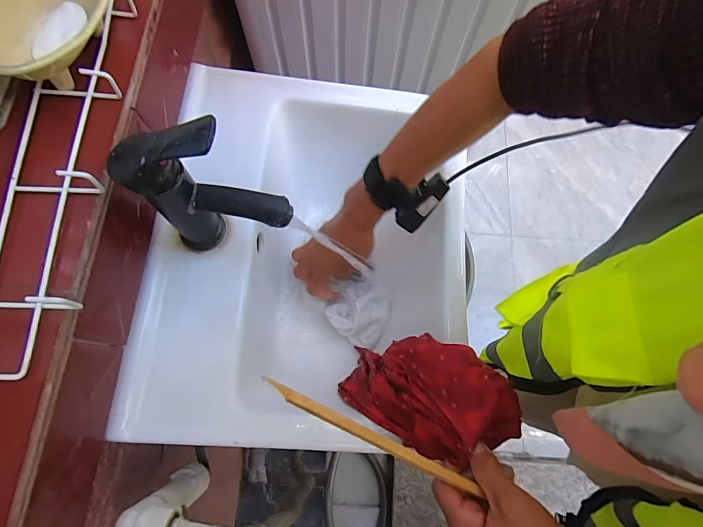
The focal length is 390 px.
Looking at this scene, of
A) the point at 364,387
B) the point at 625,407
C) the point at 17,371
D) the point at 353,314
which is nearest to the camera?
the point at 625,407

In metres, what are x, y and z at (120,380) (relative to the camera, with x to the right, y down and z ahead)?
(-0.220, 0.112, 0.368)

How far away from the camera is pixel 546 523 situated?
0.948 feet

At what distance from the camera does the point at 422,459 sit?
1.039 feet

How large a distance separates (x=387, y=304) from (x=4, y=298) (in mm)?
370

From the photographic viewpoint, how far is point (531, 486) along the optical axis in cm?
101.3

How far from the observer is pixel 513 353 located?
453mm

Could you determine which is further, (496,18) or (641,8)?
(496,18)

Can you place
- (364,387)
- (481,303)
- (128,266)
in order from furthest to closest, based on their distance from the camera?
(481,303)
(364,387)
(128,266)

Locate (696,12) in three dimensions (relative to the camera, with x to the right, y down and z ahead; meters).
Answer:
(0.166, -0.121, 0.186)

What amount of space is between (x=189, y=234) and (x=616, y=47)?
0.37 meters

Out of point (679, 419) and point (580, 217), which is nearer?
point (679, 419)

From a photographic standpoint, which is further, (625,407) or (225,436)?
(225,436)

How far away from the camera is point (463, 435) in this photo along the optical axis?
334mm

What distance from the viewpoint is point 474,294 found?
1210 mm

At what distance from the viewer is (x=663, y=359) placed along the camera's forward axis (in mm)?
230

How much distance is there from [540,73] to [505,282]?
1035mm

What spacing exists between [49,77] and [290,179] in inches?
10.47

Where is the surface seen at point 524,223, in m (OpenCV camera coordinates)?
(0.576, -0.135, 1.292)

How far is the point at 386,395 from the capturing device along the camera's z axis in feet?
1.23

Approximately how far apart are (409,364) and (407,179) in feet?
0.60

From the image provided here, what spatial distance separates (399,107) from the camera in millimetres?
493

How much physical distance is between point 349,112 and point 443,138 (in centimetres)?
18.6
